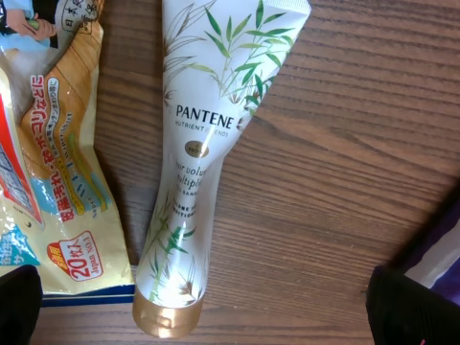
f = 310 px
(1) How far is the tube laterally from where the fingertips are?
Solution: Right by 1.6 centimeters
(2) Estimate the camera's range to the tube.
Solution: 15.2 centimeters
(3) As seen by the hand camera, should the hand move up or down to line up on the tube?
Solution: Up
